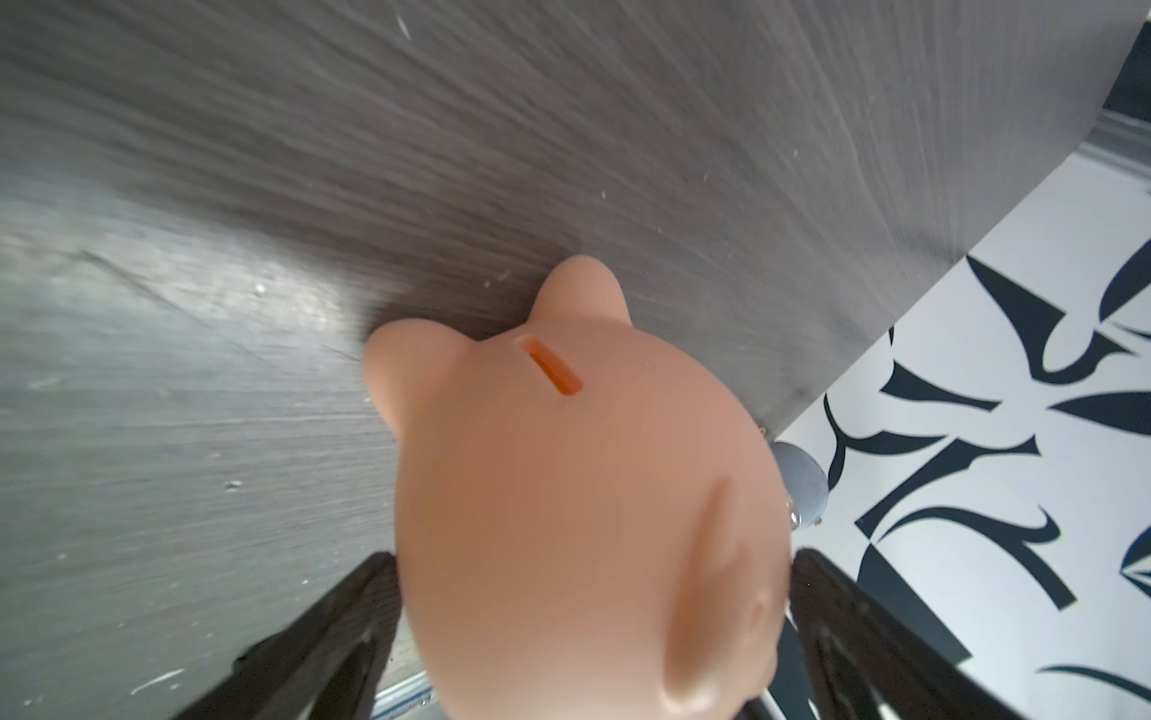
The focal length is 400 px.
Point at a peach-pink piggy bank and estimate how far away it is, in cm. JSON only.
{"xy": [593, 526], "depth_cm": 7.5}
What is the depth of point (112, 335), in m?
0.083
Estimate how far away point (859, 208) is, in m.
0.232
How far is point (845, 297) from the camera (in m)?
0.326
